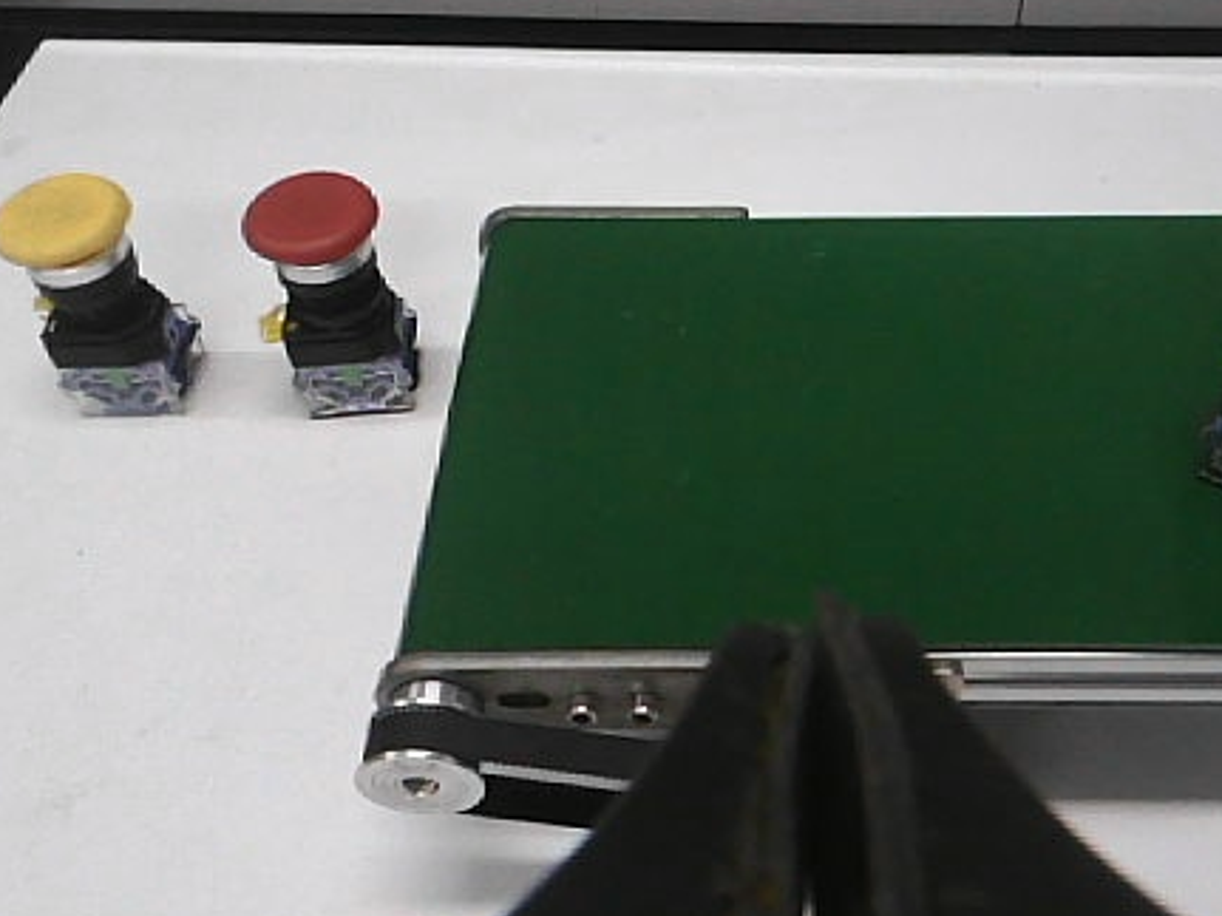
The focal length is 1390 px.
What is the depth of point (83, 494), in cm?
43.1
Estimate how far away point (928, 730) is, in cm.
9.0
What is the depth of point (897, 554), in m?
0.334
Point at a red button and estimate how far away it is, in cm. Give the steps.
Location: (313, 216)
Endpoints: (248, 240), (372, 199)
Size in pixels = √((372 - 248)² + (240 - 199)²) = 131 px
Real size ≈ 3.6 cm
Distance = focal length × real size / size in pixels = 1390 × 3.6 / 131 = 38.2 cm
